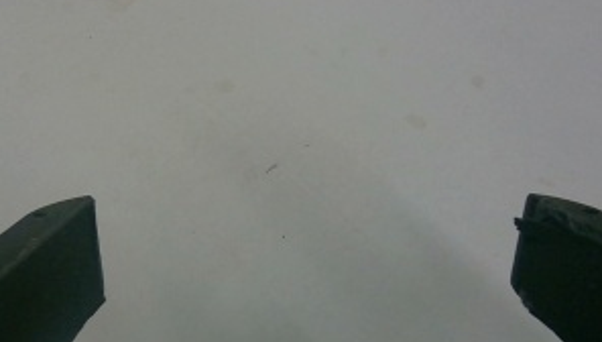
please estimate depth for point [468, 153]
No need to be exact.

~8 inches

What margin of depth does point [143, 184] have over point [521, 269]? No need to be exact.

~3 inches

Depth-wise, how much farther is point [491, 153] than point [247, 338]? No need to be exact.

~2 inches

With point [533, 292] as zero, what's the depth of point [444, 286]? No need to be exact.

~3 inches

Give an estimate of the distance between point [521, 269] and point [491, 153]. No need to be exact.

~4 inches

